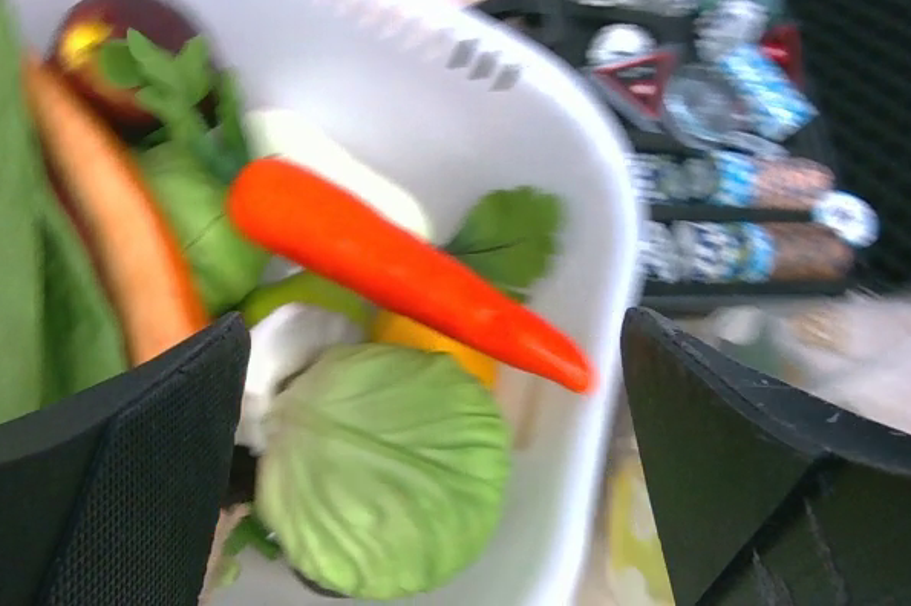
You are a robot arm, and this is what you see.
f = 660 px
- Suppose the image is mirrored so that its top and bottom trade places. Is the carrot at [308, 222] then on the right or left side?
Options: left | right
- left
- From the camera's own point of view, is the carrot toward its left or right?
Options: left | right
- left
